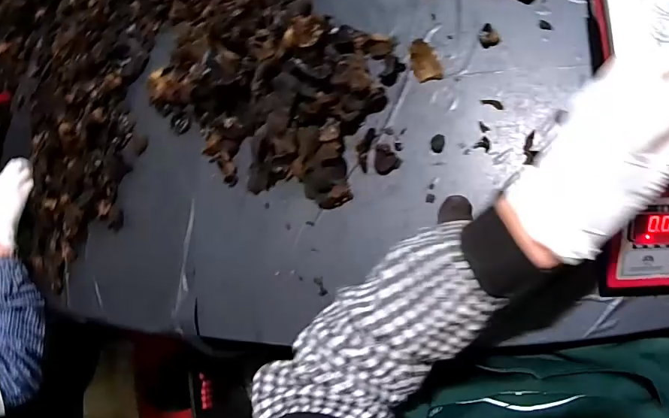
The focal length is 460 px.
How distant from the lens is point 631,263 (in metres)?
0.34

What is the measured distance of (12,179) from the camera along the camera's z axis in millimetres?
650

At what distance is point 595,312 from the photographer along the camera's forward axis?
385 millimetres

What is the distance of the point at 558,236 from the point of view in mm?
233

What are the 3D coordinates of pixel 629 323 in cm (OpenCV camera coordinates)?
(27.8, 12.1, 37.4)

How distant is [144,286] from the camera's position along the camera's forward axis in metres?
0.57

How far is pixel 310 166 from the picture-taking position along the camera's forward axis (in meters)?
0.49

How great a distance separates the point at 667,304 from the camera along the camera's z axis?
0.36 metres

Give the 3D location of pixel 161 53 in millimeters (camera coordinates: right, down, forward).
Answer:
(-266, -219, 626)

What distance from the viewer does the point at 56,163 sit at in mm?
616

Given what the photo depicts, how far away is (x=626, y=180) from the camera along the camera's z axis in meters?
0.21

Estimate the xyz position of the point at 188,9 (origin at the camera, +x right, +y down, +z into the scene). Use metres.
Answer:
(-0.212, -0.265, 0.575)
